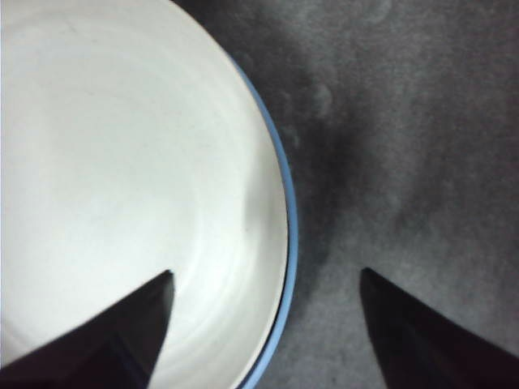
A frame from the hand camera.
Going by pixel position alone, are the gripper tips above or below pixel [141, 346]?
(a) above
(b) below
(a)
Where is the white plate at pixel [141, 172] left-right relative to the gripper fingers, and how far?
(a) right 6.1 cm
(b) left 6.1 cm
(b)
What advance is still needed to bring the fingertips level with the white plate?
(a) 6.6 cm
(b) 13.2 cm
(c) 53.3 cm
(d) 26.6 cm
(a)
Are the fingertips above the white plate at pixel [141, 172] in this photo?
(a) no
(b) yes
(a)
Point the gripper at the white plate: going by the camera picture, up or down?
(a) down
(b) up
(b)
